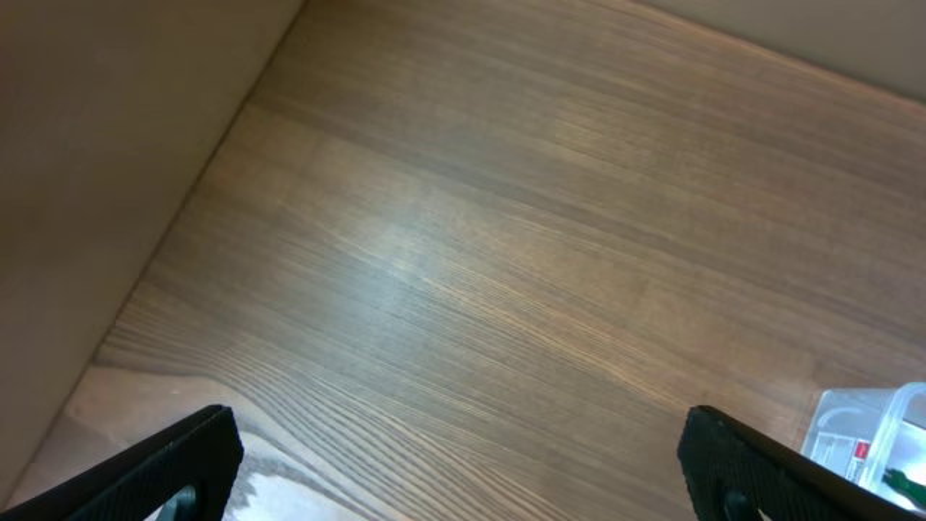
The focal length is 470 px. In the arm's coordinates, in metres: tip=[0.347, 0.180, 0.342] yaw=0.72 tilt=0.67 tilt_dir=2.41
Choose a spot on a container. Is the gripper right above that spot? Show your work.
Container: pixel (865, 434)
Spot straight below the gripper: (497, 376)
Gap right in the picture ≈ 0.267 m
Gap up in the picture ≈ -0.036 m
Picture right, in the arm's axes = (cos(yaw), sin(yaw)) = (cos(0.72), sin(0.72)) = (0.752, 0.659)
Picture up, in the arm's axes = (-sin(yaw), cos(yaw)) = (-0.659, 0.752)
Move = gap right * picture right + gap up * picture up = 0.267 * (0.752, 0.659) + (-0.036) * (-0.659, 0.752) = (0.225, 0.149) m
New position = tip + move = (0.347, 0.180) + (0.225, 0.149) = (0.572, 0.329) m
Distance to move = sqrt(0.225^2 + 0.149^2) = 0.270 m
Lined up (within 0.02 m)? 0.270 >= 0.02, so no
